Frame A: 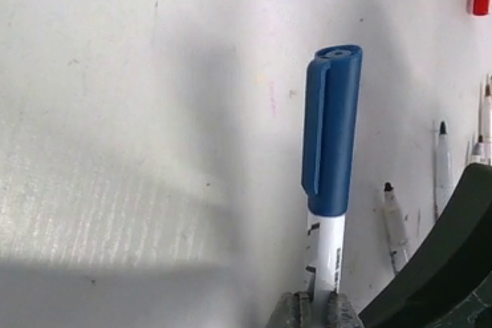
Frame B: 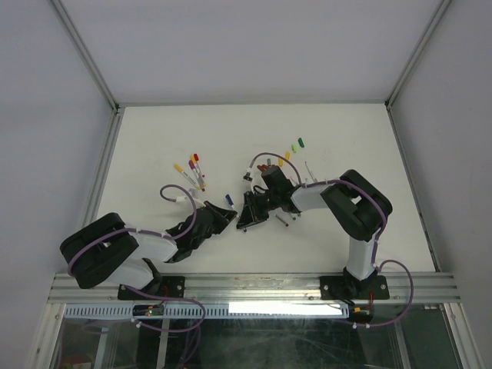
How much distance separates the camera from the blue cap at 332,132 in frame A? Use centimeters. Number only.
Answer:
12.3
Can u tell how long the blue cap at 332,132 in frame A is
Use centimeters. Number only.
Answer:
4.1
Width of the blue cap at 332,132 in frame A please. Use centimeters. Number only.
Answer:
1.2
